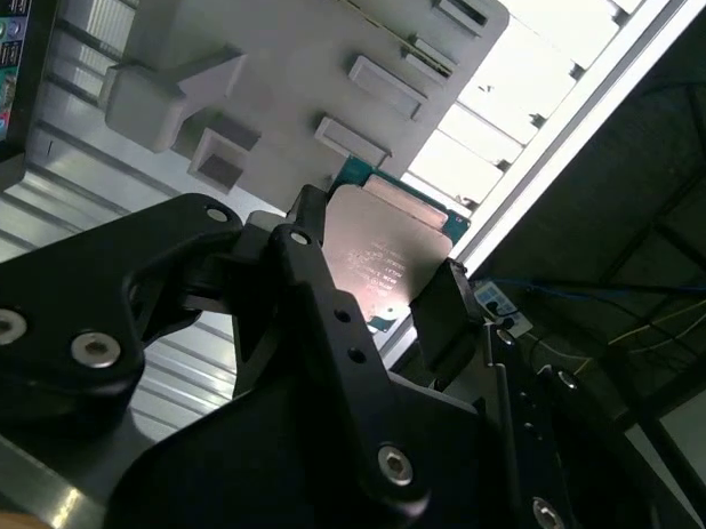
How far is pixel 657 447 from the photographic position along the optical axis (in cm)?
112.8

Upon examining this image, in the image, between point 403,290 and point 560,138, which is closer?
point 403,290

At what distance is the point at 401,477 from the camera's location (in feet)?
0.200

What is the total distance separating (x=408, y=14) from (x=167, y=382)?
0.420 metres

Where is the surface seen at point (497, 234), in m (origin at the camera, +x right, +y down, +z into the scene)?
(0.122, -0.025, 0.383)

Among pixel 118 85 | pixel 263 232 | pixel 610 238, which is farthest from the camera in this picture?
pixel 610 238

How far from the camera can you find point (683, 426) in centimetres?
113.3

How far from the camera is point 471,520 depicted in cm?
6.8

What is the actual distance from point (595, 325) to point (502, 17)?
1.328 metres

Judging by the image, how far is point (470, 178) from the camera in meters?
0.359

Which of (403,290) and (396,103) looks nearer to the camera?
(403,290)

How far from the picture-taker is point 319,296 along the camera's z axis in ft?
0.289

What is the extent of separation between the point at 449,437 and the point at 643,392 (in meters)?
1.825

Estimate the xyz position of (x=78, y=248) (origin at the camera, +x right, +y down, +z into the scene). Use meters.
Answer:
(-0.046, -0.003, 0.074)

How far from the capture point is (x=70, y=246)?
0.243 feet

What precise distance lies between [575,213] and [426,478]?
1.320m

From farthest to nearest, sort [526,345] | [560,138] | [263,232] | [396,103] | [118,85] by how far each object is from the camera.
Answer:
[526,345] > [560,138] > [396,103] > [118,85] > [263,232]

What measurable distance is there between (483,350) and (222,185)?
10.18 inches

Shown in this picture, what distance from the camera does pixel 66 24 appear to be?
311 mm

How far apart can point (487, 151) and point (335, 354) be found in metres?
0.311

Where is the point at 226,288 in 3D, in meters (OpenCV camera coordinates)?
(-0.029, 0.005, 0.103)

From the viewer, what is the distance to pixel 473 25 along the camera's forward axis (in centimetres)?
27.7
